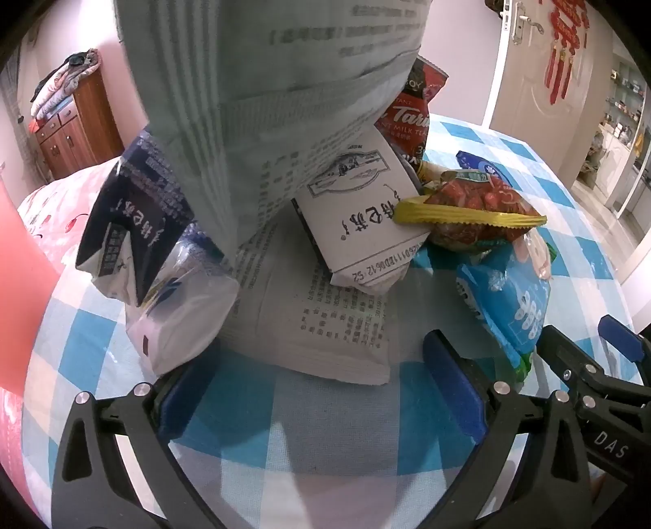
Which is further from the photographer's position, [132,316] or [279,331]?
[279,331]

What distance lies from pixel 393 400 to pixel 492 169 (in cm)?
19.2

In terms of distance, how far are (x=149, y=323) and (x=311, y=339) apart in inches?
2.78

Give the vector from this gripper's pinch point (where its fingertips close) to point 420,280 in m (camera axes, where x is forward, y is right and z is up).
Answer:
(0.006, 0.057, 0.026)

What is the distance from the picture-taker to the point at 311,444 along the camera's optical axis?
0.09 meters

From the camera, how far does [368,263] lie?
0.10 m

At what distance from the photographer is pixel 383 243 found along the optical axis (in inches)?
3.92

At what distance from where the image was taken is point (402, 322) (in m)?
0.12

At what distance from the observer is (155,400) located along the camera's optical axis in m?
0.06

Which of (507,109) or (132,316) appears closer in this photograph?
(132,316)

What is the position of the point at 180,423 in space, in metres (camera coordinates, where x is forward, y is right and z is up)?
(0.064, -0.049, -0.055)

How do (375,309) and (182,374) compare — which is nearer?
(182,374)

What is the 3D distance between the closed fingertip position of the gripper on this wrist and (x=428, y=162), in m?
0.14

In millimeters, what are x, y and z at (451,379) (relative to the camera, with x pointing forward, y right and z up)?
(80, 50, -44)

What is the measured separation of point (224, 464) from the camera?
3.11 inches

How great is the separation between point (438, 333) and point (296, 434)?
7.7cm

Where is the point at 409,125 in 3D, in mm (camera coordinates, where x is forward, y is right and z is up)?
(135, 56, 90)

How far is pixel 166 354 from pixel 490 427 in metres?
0.11

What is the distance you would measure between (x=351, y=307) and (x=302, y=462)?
0.08 m

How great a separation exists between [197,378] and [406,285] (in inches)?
4.51

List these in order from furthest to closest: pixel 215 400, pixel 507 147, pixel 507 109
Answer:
pixel 507 109 → pixel 507 147 → pixel 215 400

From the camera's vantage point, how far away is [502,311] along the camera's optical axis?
0.09m

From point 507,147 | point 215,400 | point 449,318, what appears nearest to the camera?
point 215,400

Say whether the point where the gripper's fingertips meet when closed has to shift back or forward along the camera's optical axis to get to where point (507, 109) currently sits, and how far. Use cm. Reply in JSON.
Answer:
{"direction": "forward", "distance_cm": 51.8}

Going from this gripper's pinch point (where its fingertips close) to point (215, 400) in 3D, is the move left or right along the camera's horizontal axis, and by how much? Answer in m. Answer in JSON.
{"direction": "left", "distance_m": 0.050}

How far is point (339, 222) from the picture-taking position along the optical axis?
0.333ft

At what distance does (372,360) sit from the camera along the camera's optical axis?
10.8cm
